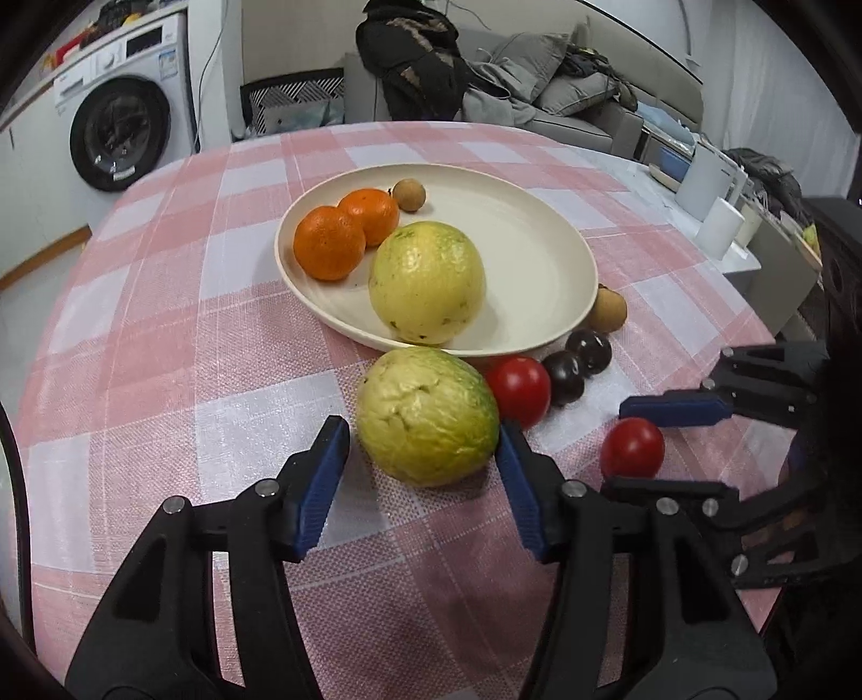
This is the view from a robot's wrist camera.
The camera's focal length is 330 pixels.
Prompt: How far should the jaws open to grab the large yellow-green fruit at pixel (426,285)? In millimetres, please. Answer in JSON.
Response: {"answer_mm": 57}

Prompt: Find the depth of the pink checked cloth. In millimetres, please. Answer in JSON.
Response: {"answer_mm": 154}

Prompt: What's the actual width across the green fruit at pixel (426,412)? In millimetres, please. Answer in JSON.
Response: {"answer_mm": 51}

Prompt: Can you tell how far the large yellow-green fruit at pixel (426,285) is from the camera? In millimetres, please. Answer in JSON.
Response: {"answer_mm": 143}

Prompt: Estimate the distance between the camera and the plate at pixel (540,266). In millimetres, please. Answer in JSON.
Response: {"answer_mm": 238}

